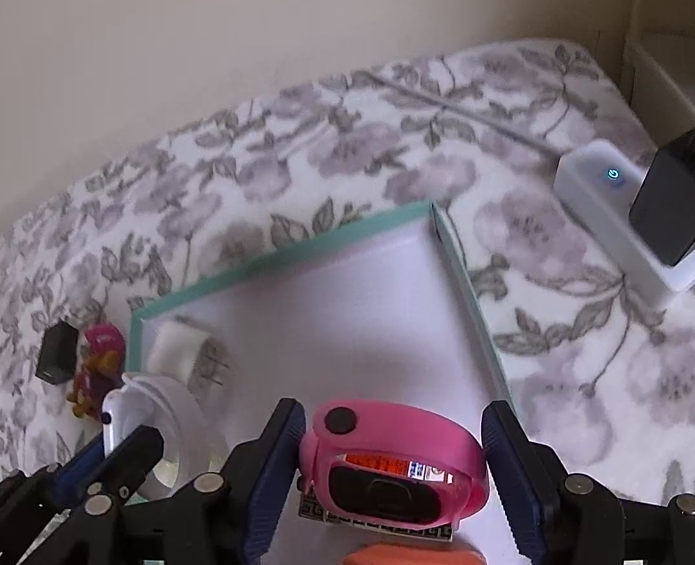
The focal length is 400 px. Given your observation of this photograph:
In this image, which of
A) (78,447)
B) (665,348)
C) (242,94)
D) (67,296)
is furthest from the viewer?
(242,94)

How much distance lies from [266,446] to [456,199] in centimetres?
21.8

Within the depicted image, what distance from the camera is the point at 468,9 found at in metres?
0.328

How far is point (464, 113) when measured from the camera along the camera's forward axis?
0.298 meters

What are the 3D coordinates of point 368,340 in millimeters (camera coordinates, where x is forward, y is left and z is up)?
(230, -12, -34)

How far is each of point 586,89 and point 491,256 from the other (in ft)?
0.691

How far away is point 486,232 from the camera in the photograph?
24.2cm

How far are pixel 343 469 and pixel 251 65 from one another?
425 millimetres

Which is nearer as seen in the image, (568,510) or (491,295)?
(568,510)

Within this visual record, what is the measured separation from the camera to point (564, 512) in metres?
0.063

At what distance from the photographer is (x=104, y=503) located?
0.065m

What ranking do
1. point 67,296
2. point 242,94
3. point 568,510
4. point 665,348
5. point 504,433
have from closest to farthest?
point 568,510, point 504,433, point 665,348, point 67,296, point 242,94

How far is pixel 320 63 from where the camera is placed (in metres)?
0.388

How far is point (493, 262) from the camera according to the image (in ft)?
0.760

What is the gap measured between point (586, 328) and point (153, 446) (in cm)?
23.2

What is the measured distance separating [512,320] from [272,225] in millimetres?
189

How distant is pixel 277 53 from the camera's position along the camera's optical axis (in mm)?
377

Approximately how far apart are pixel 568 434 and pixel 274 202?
10.46 inches

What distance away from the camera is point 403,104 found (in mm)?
326

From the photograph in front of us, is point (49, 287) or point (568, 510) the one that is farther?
point (49, 287)

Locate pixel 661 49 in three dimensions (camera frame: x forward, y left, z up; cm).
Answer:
(27.7, -33.7, 27.1)

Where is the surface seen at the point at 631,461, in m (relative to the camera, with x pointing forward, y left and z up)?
(0.152, -0.147, -0.094)
